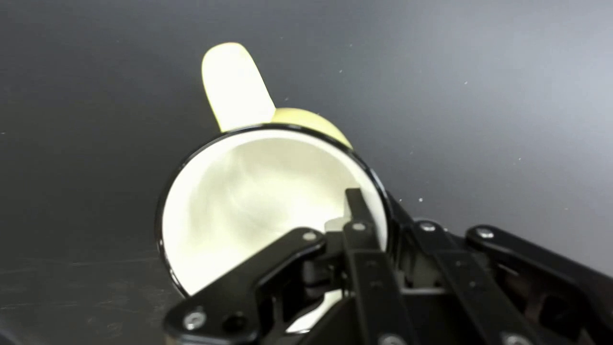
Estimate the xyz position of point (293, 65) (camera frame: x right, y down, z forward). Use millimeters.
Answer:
(-10, -74, 239)

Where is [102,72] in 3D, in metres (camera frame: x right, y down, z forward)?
(-0.141, -0.070, 0.241)

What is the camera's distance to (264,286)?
0.096 m

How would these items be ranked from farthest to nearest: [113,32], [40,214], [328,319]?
[40,214] → [113,32] → [328,319]

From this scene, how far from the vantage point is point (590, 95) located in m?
0.244

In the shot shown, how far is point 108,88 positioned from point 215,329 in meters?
0.221

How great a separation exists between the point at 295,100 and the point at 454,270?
0.175 metres

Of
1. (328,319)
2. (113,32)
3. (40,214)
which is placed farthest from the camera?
(40,214)

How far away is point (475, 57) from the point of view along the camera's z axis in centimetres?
23.8

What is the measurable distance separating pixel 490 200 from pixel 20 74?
34.5 cm

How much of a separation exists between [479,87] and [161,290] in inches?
11.12

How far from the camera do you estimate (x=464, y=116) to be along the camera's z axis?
0.810 ft

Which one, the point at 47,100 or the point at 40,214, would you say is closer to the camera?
the point at 47,100

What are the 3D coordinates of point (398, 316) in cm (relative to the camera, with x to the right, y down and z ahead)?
(1.9, 3.1, 7.6)

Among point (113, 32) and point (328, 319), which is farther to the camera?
point (113, 32)

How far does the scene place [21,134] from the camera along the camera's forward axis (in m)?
0.251

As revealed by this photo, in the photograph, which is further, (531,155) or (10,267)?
(10,267)

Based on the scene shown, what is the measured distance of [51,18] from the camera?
0.766 feet

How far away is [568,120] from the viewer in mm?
248

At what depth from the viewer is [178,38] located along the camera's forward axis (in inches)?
9.28

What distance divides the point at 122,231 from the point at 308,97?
173 mm

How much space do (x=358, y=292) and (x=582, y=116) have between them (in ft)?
0.825

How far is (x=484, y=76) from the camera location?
24.1 cm
